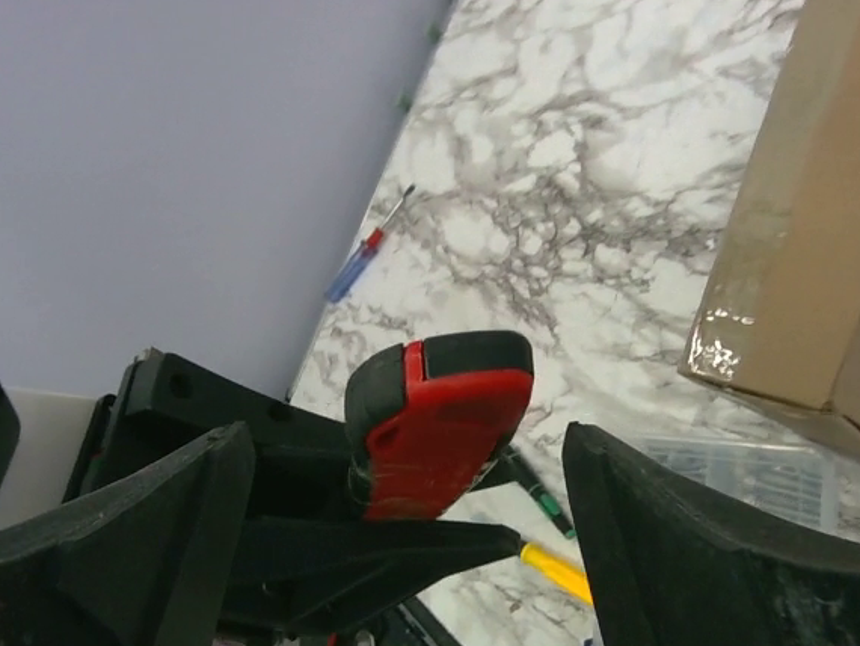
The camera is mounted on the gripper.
To blur out the part of the box at (797,332) for privacy, which half of the image should I blur, right or left? Format: JSON
Answer:
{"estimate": "right"}
Suppose someone pokes the box at (797,332) so it slides left in the picture; does it go toward the centre or away from the centre of the frame? Format: JSON
Answer:
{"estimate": "toward the centre"}
